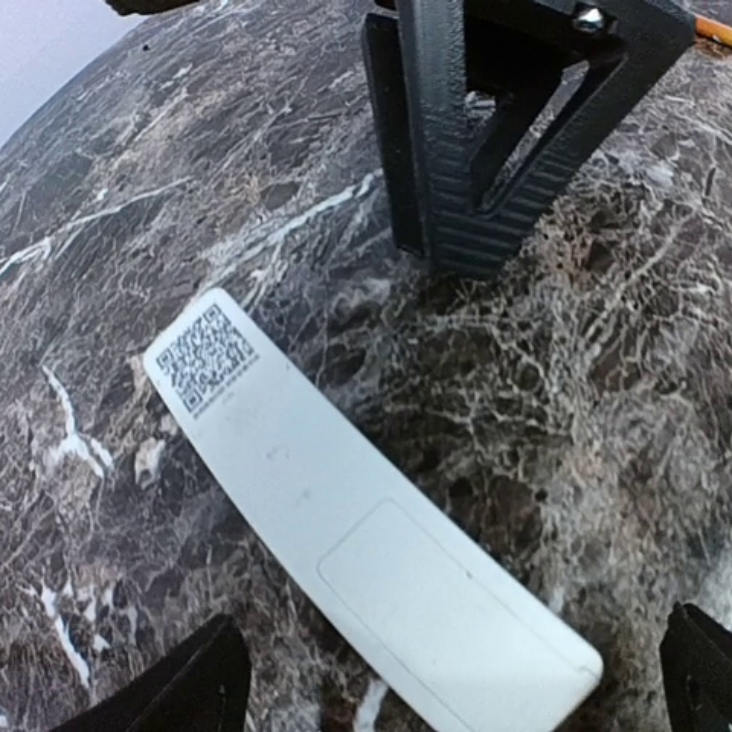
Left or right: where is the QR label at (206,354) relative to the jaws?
Left.
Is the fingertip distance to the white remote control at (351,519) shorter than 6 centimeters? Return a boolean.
True
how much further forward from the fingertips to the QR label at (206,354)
2.5 inches.
